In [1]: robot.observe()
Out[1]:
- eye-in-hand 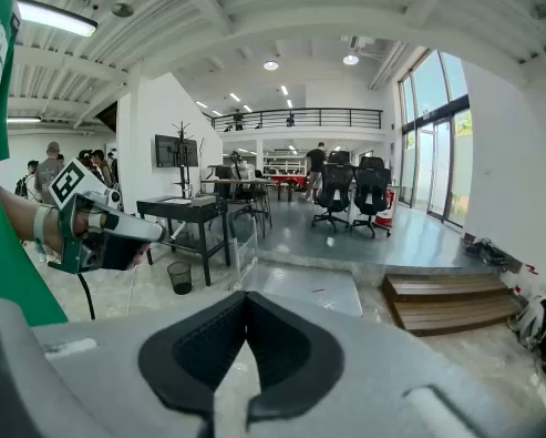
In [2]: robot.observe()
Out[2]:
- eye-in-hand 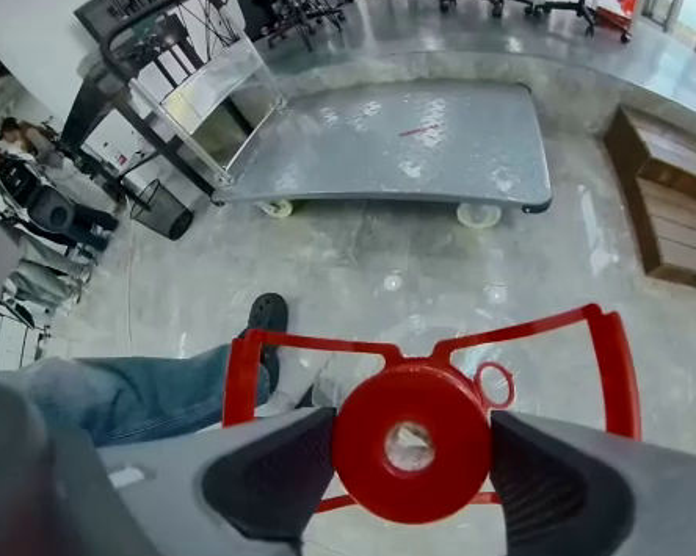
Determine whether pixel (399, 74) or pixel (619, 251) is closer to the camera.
Pixel (619, 251)
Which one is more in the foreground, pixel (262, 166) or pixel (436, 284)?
Pixel (436, 284)
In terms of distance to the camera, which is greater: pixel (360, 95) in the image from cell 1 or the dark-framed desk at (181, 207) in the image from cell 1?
Pixel (360, 95) in the image from cell 1
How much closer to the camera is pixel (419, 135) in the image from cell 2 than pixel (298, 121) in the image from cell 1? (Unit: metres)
6.10 m
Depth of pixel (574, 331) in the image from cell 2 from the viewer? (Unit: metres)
About 0.41 m
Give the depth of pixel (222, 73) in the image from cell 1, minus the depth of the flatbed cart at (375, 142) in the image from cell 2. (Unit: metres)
5.06 m
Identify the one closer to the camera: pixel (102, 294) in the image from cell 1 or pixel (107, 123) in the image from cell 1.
Pixel (102, 294) in the image from cell 1
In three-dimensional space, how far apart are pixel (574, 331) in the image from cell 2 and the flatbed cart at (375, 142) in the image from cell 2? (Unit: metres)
About 0.76 m
